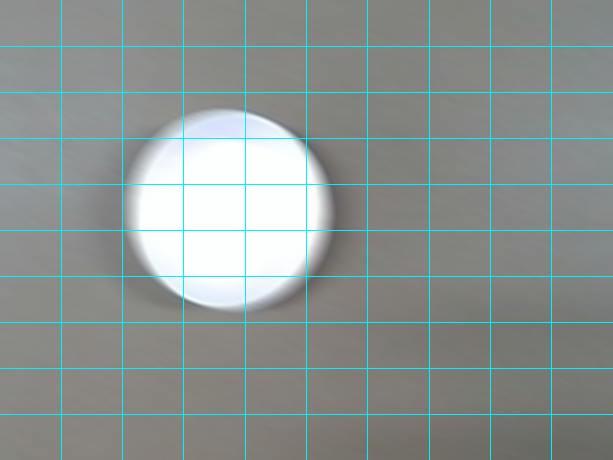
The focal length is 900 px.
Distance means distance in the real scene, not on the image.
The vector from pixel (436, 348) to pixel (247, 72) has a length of 22 centimetres.
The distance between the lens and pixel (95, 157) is 59 centimetres.
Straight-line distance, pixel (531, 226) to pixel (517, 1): 14 centimetres.
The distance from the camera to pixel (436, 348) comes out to 60 centimetres.
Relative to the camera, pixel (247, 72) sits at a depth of 60 centimetres.
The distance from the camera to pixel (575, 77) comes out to 61 centimetres.
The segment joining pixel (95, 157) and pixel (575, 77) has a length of 31 centimetres.
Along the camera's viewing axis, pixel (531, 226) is 61 centimetres out.
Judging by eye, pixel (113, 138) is 59 centimetres from the camera.
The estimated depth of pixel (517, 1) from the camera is 61 centimetres.
